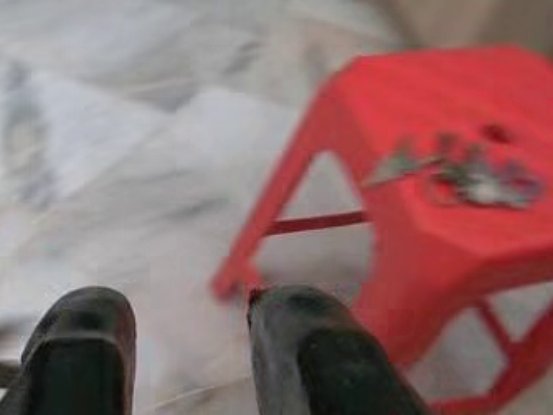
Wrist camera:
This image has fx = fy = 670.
> So how far away from us is the spot at pixel (50, 162) in this picture?
~111.4 cm
> What depth does the camera see the spot at pixel (61, 202) at?
~106.4 cm
> Measure the spot at pixel (61, 202) to the spot at pixel (22, 133), straight line.
~17.7 cm
> The spot at pixel (393, 161) vs the spot at pixel (357, 379): how much deeper into the scene is the first?
~57.0 cm
